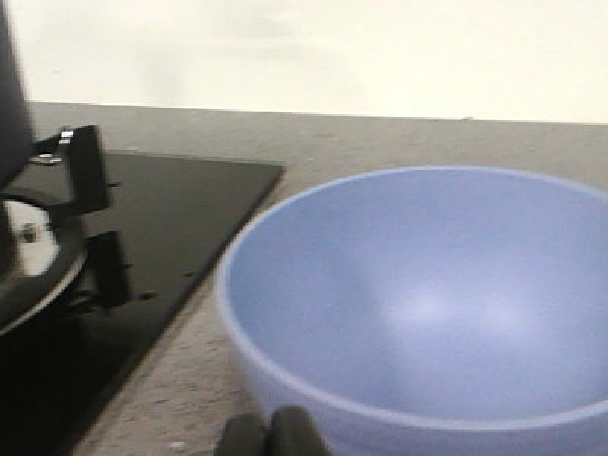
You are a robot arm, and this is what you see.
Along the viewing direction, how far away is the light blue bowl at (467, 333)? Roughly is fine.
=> It's about 12 in away.
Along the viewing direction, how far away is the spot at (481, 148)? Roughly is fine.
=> It's about 20 in away.
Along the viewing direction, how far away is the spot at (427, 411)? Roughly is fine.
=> It's about 11 in away.
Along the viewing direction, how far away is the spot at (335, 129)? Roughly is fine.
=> It's about 21 in away.
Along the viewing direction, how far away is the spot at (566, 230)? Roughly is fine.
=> It's about 11 in away.
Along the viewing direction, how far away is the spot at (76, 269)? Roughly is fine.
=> It's about 15 in away.
